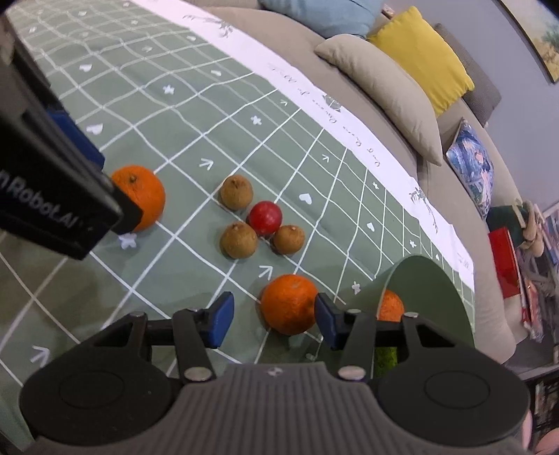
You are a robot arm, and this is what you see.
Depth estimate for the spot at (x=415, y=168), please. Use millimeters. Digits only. 600
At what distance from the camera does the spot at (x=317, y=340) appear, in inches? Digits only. 7.9
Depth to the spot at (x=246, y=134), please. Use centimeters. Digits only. 26.5
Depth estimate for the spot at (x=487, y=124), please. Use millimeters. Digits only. 933
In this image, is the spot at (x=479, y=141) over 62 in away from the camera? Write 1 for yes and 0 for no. 0
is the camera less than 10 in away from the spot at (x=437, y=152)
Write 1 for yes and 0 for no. 0
